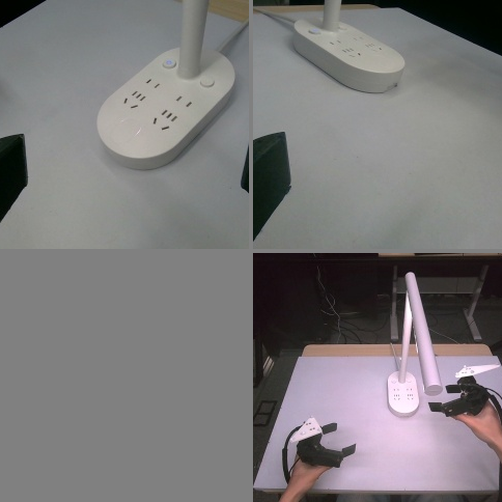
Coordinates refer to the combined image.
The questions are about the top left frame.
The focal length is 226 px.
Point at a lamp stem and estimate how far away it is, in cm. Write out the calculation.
Position in the image: (192, 36)
Endpoints: (181, 38), (203, 39)
Apparent size = √((203 - 181)² + (39 - 38)²) = 22 px
Real size ≈ 2.1 cm
Distance = focal length · real size / apparent size = 226 · 2.1 / 22 = 21.6 cm
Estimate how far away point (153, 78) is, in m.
0.269
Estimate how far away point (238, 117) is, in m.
0.250
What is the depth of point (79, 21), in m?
0.431
